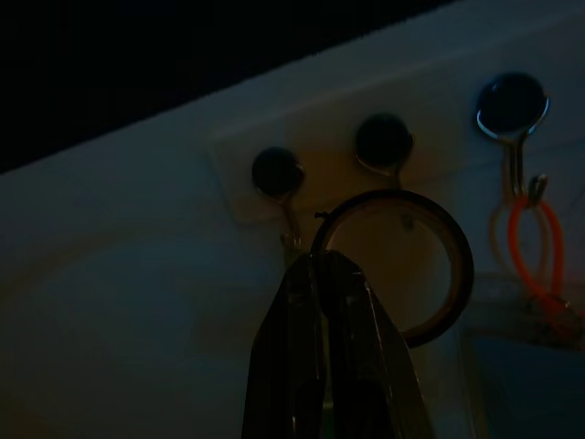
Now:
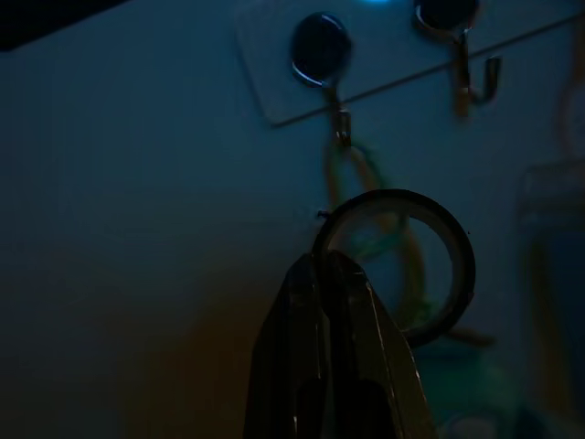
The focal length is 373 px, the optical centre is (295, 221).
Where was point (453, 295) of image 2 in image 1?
on the gripper
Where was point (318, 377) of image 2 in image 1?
on the gripper
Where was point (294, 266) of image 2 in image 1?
on the gripper
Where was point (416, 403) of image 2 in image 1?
on the gripper
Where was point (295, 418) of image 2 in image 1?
on the gripper
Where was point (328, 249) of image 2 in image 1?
on the gripper
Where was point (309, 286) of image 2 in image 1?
on the gripper
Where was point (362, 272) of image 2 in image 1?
on the gripper
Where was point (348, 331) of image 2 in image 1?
on the gripper
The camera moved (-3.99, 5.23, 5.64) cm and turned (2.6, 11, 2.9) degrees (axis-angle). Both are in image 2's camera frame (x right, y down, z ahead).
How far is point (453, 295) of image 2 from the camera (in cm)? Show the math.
In image 1: it moves with the camera, so can't triangulate
Estimated depth ≈ 10.3 cm
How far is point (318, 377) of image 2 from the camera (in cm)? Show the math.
In image 1: it moves with the camera, so can't triangulate
Estimated depth ≈ 6.8 cm
